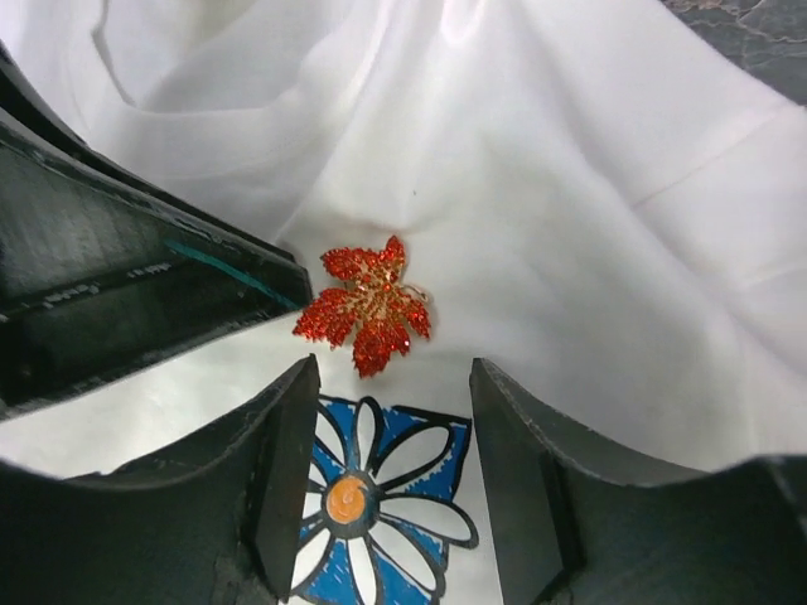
how far is the brooch off the gripper centerline, left or right?
=> left by 7 millimetres
how much further forward from the jaw tips to the brooch
=> 27 millimetres
